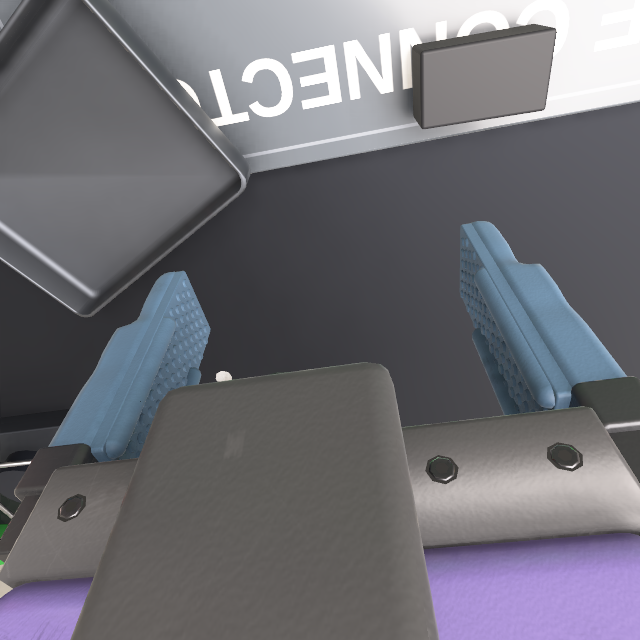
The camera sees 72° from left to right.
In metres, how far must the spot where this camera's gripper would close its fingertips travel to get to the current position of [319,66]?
0.17

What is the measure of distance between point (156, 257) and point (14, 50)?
13.8 cm

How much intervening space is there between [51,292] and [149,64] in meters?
0.18

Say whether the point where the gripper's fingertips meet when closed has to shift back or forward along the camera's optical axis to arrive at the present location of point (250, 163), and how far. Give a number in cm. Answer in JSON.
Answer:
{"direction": "forward", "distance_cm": 13.8}

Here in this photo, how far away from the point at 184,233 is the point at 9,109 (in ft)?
0.41

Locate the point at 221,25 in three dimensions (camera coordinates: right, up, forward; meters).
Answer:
(-0.056, 0.167, 0.248)

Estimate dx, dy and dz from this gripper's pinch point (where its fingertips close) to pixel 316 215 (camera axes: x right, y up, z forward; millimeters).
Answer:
(-4, 66, 176)

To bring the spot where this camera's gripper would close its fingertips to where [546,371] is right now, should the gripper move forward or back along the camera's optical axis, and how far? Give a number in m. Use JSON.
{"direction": "back", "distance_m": 0.068}

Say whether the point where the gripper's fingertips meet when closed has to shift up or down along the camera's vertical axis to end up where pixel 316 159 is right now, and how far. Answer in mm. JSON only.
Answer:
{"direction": "up", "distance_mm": 94}

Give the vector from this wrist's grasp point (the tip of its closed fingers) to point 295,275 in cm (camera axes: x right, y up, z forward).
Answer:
(-2.2, 2.3, 20.9)

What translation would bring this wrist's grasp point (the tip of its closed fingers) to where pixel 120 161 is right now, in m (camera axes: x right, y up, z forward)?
(-0.135, 0.092, 0.135)

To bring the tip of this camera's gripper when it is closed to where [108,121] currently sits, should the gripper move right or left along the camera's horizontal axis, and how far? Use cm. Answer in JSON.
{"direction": "left", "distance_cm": 13.6}

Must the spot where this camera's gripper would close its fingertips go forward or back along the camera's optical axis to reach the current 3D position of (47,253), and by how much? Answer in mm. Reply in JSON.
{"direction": "forward", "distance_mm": 178}

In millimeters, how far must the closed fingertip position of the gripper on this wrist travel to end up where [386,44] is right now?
178

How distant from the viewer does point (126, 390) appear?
11.0 cm

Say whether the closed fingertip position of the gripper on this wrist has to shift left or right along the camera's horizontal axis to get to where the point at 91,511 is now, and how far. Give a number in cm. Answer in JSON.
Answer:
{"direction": "left", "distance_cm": 3.9}

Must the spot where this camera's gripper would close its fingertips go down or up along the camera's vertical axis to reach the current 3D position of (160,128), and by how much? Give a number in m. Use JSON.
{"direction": "up", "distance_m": 0.108}

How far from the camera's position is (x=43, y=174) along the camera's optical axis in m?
0.30

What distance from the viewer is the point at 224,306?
0.39 meters

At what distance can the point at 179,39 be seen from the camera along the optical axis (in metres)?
0.25
